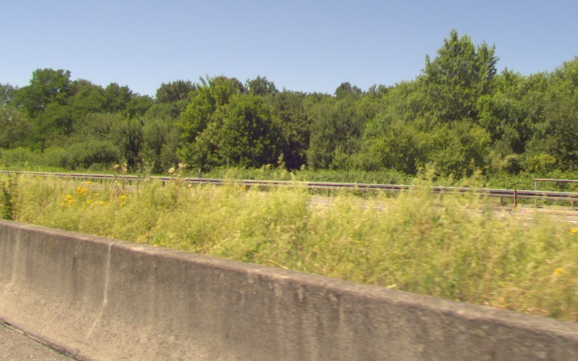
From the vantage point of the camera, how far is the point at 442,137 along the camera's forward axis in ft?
108

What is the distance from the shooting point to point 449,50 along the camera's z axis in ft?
156

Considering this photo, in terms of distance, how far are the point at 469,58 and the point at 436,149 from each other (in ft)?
49.7

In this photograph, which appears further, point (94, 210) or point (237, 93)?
point (237, 93)

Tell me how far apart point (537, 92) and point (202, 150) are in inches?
1258

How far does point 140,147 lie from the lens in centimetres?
7588

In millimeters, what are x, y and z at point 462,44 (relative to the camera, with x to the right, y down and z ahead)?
(14456, -10986, 46317)

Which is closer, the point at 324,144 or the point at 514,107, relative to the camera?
the point at 514,107

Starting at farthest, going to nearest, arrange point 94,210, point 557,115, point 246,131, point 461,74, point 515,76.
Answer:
1. point 246,131
2. point 461,74
3. point 515,76
4. point 557,115
5. point 94,210

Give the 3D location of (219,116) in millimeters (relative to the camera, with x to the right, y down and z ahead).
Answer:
(-7029, -6426, 57961)

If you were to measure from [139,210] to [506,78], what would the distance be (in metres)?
40.8

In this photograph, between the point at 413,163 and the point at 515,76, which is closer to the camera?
the point at 413,163

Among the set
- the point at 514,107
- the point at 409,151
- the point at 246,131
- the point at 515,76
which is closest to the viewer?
the point at 409,151

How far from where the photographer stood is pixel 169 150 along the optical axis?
6434 cm

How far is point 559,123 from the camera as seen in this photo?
37.9 meters

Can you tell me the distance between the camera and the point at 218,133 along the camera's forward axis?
56.8 meters

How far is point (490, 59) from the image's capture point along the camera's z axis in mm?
45906

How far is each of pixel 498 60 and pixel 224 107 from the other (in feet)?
96.6

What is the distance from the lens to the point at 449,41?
4763cm

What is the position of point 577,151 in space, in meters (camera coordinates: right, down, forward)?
(18.28, -1.75, 35.54)

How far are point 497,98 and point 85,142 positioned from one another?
191ft

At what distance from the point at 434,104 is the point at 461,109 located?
290cm

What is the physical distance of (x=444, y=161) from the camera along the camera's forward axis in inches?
1247
